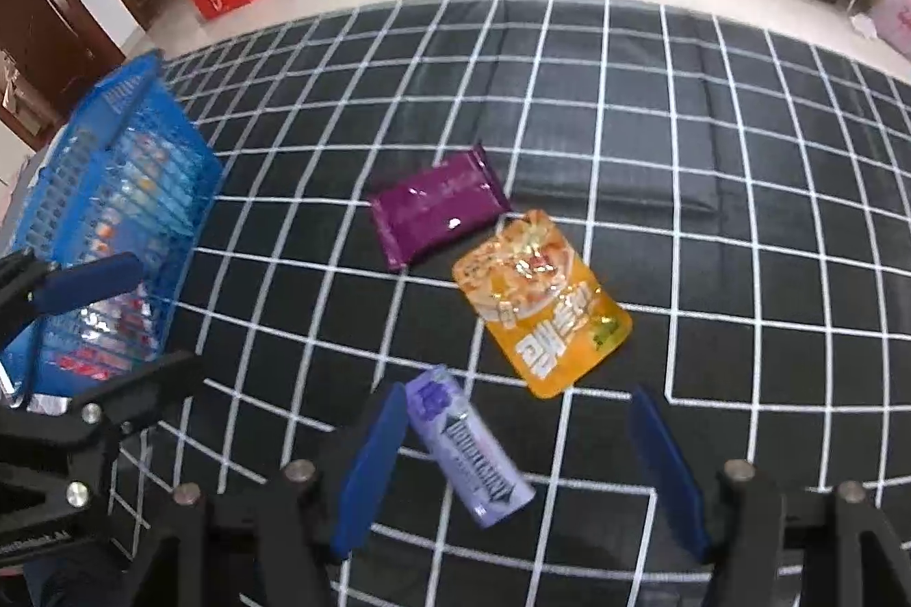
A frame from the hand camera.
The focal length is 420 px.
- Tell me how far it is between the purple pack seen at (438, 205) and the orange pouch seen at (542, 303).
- approx 9cm
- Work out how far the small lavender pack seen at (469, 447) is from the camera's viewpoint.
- 18cm, roughly.
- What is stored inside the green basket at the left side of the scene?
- The basket at the left is blue, not green, and it holds various colourful packaged items.
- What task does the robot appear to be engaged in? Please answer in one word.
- Sorting
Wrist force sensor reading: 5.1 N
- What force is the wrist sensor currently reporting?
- 5.1 N
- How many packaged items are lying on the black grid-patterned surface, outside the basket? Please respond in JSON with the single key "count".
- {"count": 3}
